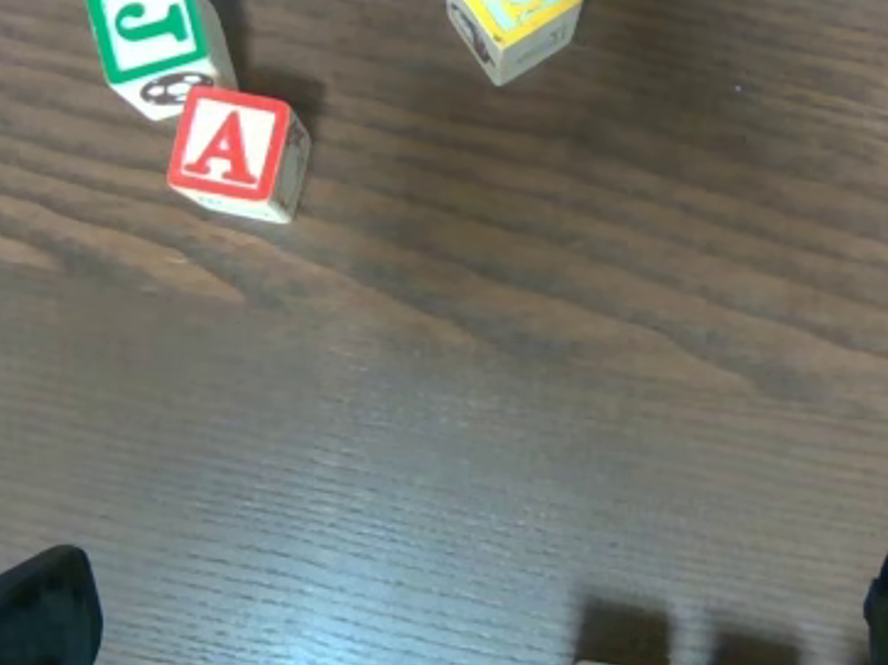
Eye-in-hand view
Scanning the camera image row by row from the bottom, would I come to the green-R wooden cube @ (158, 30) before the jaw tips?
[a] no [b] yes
[a]
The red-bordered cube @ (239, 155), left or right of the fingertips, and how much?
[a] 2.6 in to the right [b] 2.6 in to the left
[b]
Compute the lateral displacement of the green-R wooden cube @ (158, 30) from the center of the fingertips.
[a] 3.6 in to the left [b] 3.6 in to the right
[a]
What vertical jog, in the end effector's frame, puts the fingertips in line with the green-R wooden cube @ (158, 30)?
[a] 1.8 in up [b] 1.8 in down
[a]
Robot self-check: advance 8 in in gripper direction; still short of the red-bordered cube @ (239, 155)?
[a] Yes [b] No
[b]
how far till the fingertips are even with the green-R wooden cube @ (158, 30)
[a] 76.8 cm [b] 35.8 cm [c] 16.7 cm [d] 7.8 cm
[c]
